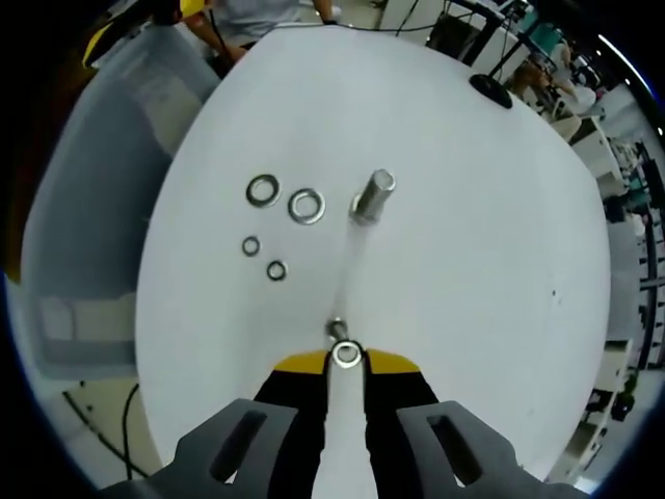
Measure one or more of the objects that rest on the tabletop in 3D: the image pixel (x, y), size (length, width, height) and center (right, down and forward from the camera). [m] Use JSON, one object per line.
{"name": "small metal bolt", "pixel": [367, 207], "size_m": [0.027, 0.022, 0.067], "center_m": [0.032, -0.039, 0.176]}

